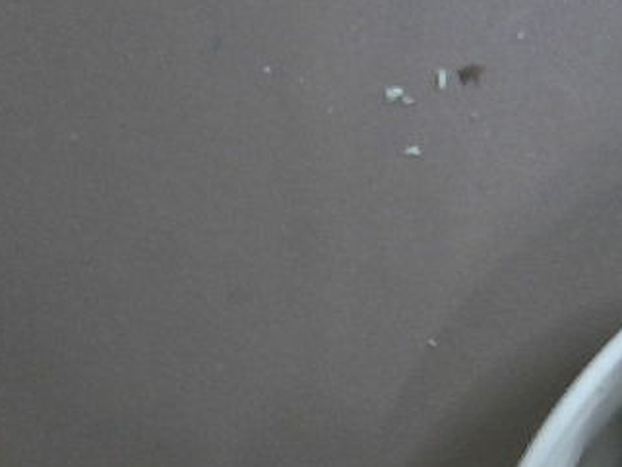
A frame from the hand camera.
Would you say the spot at pixel column 39, row 78 sits under 30 cm away from the camera? (yes/no)

yes

how far the spot at pixel column 312, row 24 from the spot at pixel column 520, row 249
(in centimeters)

6.0

Estimate depth: the spot at pixel column 520, row 249. (in centimeters)

18.2

Find the depth of the spot at pixel column 57, row 264. (in centimeters)

16.1

In this picture, how far from the camera is the spot at pixel column 312, row 24? (in centimeters)

17.7

Looking at this photo, what's the depth of the spot at pixel column 190, row 378? (in centimeters)

16.4

